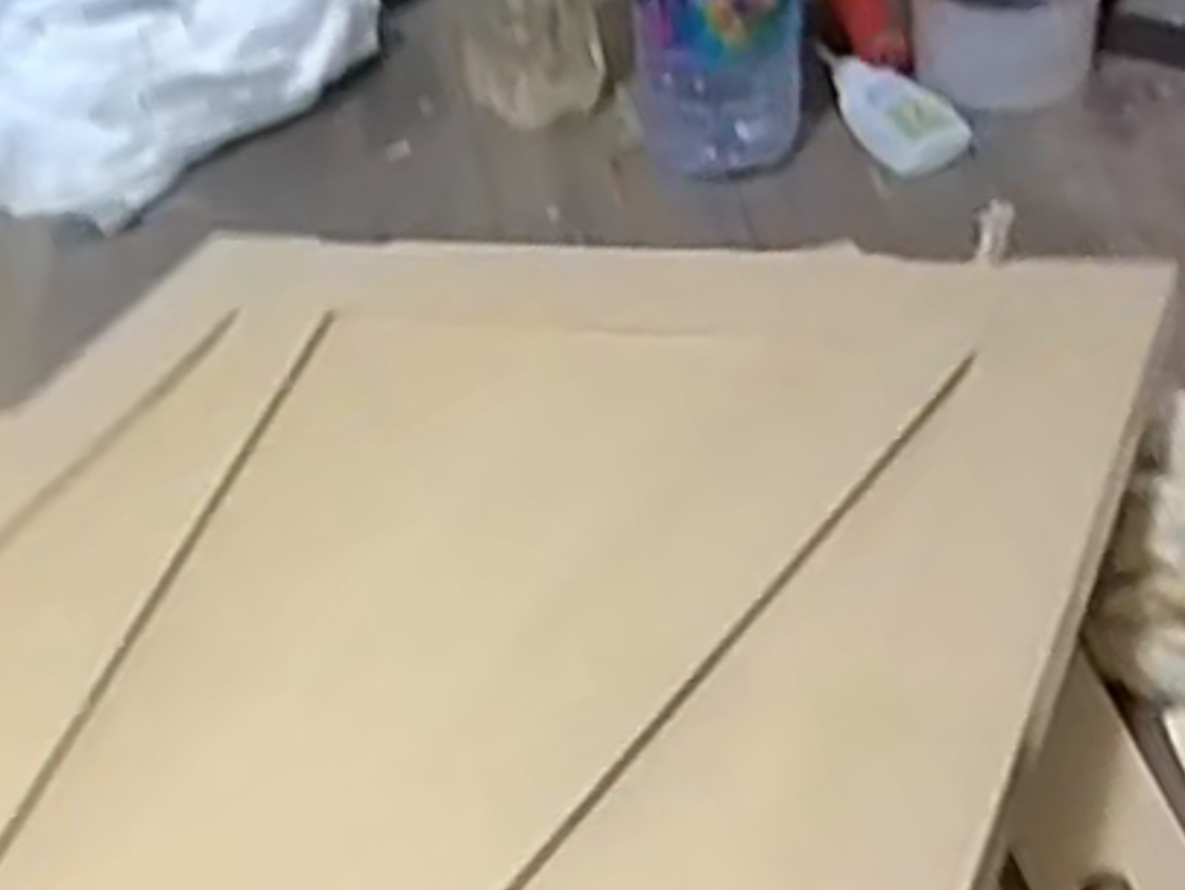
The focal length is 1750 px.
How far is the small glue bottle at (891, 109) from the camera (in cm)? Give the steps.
Opposite edges: (827, 57), (969, 148)
True size: about 7.5 cm
Apparent size = sqrt((969 - 827)^2 + (148 - 57)^2) = 169 px
Depth = focal length * true size / apparent size = 1750 * 7.5 / 169 = 77.7 cm
